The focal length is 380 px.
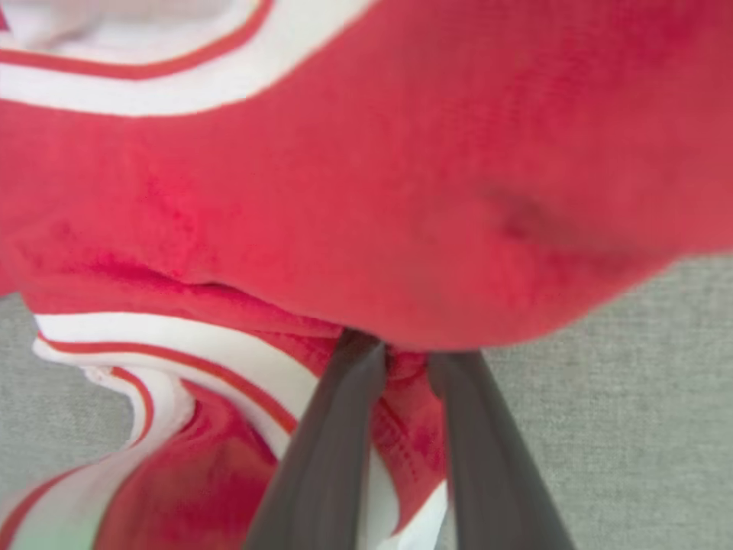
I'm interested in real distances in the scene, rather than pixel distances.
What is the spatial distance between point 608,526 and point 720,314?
0.07 metres

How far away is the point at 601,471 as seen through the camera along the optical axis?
10.0 cm

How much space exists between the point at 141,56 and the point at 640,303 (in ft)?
0.44

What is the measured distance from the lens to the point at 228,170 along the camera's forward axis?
3.61 inches

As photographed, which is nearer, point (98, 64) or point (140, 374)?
point (98, 64)

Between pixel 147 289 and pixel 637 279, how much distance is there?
0.12m

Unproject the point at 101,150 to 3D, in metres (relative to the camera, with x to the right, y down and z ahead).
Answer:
(-0.066, -0.031, 0.095)

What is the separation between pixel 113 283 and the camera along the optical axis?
10.4cm

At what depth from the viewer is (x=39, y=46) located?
0.282ft

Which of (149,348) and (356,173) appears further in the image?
(149,348)

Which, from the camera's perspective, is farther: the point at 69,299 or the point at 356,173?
the point at 69,299

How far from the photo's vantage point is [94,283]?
10.5 cm

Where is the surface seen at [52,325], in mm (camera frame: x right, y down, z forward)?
(-91, 15, 111)

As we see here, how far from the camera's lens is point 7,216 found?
0.10 meters

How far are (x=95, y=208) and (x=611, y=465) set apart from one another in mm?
156

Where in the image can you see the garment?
(393,190)

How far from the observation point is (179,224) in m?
0.10

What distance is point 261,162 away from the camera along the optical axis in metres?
0.09
